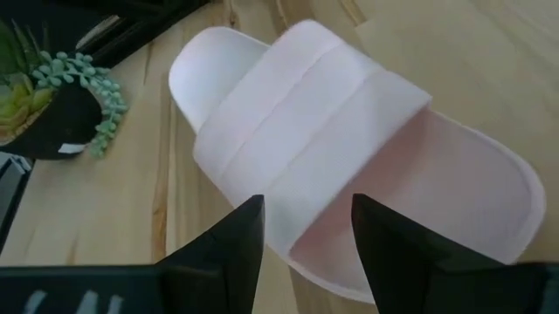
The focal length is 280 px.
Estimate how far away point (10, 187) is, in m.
0.354
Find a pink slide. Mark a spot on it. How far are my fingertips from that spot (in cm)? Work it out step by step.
Where the fingertips would meet: pixel (313, 206), depth ≈ 10.9 cm
Pink slide: pixel (317, 126), depth ≈ 11.4 cm
Ahead = object depth - fingertip depth = 11.4 - 10.9 = 0.5 cm
Right of the fingertips ≈ 0.2 cm
Down from the fingertips ≈ -3.1 cm
Total distance = √(ahead² + right² + down²) = √(0.5² + 0.2² + (-3.1)²) = 3.1 cm
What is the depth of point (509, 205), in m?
0.105
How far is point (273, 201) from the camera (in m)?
0.116
